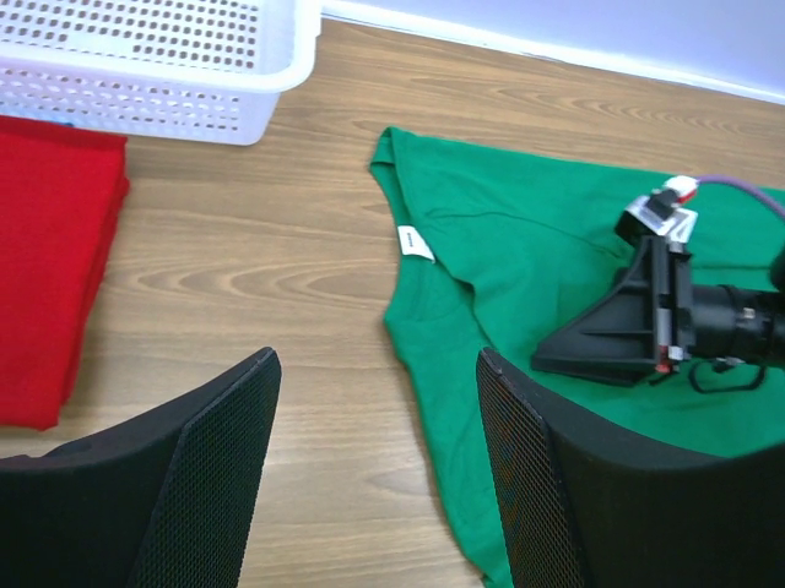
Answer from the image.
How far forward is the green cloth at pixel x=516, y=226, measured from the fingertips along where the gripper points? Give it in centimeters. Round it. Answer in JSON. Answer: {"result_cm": 25}
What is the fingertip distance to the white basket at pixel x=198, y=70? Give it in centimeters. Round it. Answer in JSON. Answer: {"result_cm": 25}
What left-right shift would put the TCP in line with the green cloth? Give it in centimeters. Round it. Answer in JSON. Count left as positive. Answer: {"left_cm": -12}
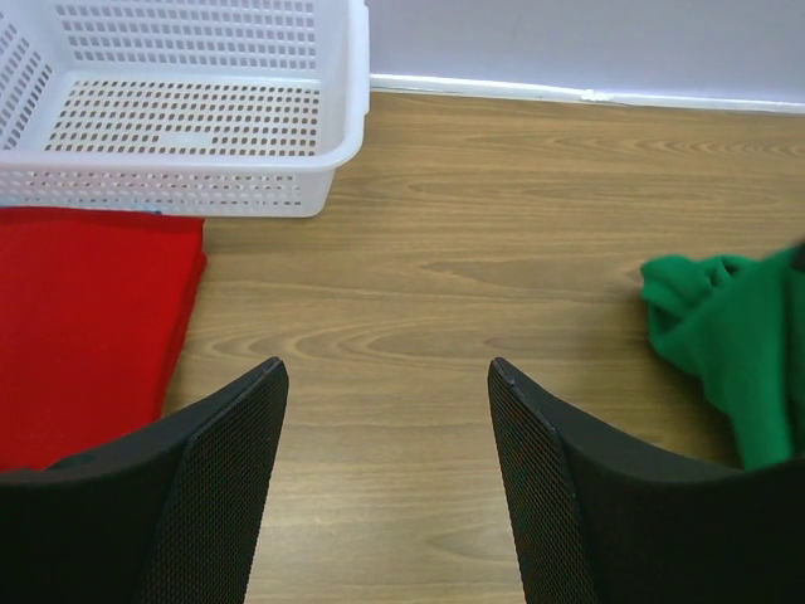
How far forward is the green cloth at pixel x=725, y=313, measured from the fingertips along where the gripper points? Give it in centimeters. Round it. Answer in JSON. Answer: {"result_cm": 12}
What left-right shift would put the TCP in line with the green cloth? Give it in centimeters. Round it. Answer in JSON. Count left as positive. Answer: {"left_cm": -21}
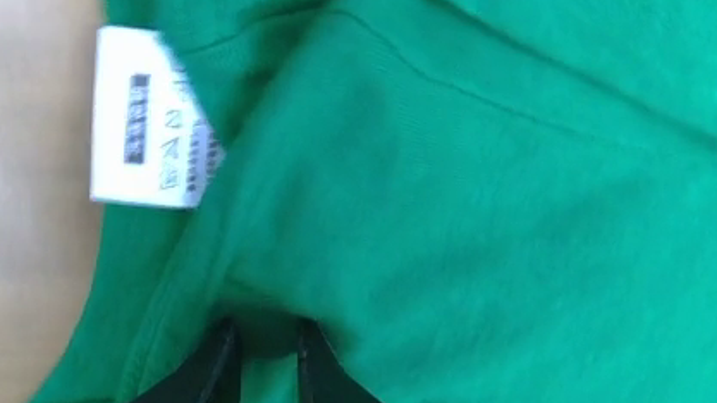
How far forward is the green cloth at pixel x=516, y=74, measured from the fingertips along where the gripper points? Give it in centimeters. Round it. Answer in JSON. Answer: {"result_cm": 3}
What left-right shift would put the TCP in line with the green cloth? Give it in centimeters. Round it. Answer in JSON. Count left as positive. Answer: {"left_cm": -5}
